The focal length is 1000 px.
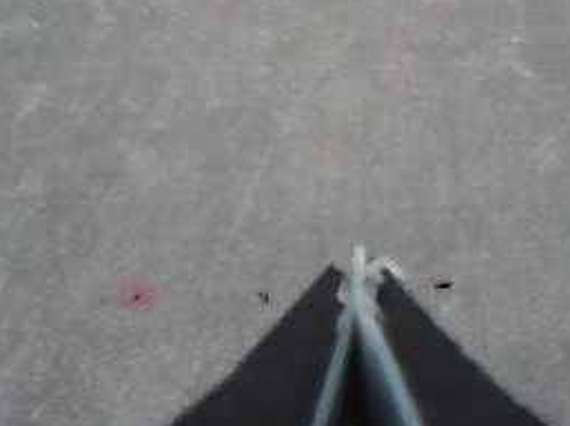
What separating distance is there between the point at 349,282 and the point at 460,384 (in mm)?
33

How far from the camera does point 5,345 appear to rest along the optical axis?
11.48 inches

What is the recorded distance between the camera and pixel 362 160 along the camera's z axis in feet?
1.132

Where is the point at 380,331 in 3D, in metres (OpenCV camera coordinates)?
(0.010, 0.013, 0.110)

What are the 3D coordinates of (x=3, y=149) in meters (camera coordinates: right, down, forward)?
(-0.099, -0.023, 0.362)

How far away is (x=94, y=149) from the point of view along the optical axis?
0.359m

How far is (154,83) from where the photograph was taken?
1.281ft

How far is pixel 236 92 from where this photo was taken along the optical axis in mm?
382

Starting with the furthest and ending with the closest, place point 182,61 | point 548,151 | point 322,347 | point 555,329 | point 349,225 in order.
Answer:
point 182,61 > point 548,151 > point 349,225 > point 555,329 > point 322,347

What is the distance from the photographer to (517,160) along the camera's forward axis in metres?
0.340

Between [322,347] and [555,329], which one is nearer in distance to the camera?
[322,347]

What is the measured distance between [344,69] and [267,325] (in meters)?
0.136

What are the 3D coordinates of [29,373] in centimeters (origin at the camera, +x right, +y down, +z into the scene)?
(-6.8, 4.2, 28.3)

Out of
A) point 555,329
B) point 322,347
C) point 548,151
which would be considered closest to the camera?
point 322,347

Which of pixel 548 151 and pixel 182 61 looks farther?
pixel 182 61

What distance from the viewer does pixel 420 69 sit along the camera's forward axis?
15.24 inches

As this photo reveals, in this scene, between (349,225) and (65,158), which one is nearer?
(349,225)

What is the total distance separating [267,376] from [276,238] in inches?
8.61

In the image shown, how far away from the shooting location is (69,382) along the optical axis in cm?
27.9

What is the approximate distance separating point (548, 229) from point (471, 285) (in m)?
0.036

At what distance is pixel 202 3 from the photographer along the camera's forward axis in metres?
0.439

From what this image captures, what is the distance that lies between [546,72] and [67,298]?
0.198 m

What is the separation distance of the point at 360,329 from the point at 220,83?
28.4 cm
